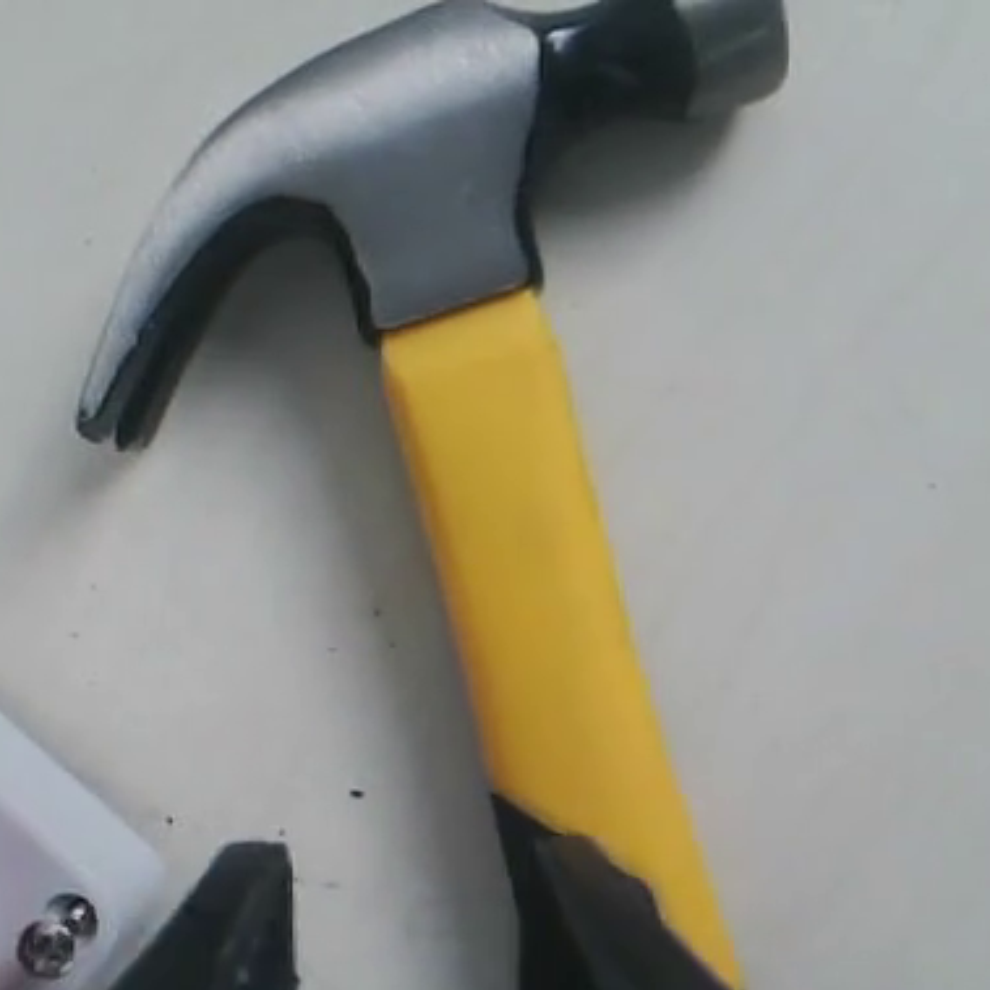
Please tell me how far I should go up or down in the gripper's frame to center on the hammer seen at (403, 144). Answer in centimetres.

6.8 cm up.

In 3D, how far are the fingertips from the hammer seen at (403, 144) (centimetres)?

Approximately 10.4 cm.

